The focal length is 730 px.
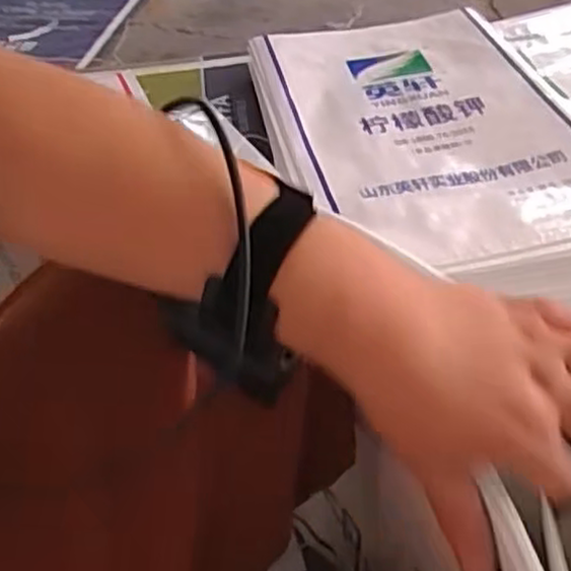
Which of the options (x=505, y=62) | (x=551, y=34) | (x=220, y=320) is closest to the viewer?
(x=220, y=320)

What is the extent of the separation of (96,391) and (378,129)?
102.6 cm

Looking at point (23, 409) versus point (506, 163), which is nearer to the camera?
point (23, 409)

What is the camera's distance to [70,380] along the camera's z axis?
0.417 metres

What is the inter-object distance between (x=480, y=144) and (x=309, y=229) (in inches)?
40.82

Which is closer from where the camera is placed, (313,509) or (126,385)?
(126,385)

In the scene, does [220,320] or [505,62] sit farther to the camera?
[505,62]

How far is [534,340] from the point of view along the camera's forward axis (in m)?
0.353

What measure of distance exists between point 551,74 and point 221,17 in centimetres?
86.1

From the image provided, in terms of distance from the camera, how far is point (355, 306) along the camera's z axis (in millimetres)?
335

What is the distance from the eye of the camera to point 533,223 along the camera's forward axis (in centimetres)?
111.7

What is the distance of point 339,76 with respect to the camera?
4.931 ft

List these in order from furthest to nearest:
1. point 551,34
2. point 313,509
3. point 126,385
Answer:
point 551,34 > point 313,509 > point 126,385

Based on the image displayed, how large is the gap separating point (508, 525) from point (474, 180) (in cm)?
95.4

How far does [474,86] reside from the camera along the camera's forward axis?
1.405 meters

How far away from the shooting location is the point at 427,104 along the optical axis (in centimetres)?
137.7

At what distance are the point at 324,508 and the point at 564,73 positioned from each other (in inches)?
42.14

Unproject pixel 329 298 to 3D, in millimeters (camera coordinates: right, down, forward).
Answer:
(19, 5, 334)

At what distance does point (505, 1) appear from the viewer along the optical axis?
6.136ft

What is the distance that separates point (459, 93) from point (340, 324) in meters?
1.167

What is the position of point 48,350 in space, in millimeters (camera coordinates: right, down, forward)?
(-139, 37, 429)

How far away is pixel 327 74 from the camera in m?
1.517

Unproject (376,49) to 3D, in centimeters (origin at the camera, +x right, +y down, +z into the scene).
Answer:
(19.8, -51.3, 155.2)
